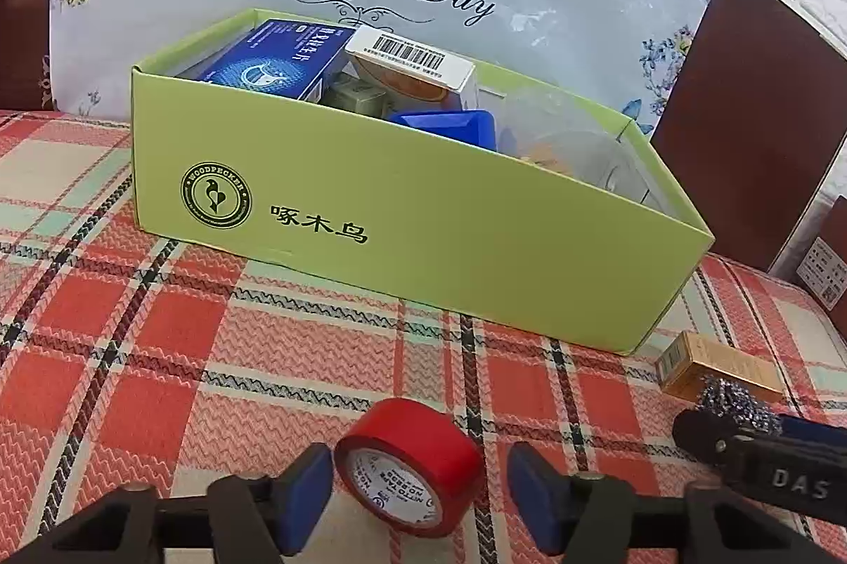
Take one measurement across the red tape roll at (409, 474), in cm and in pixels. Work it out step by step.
Actual size ~ 3.9 cm
Opposite edges: (358, 419), (465, 513)
Apparent size = sqrt((465 - 358)**2 + (513 - 419)**2) = 142 px
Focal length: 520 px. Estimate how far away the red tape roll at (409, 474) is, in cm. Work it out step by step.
Depth = focal length * actual size / apparent size = 520 * 3.9 / 142 = 14.3 cm
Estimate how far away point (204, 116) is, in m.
0.195
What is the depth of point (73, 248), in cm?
21.7
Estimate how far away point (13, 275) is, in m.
0.193
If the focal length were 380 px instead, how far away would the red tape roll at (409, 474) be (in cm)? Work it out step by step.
Depth = focal length * actual size / apparent size = 380 * 3.9 / 142 = 10.4 cm
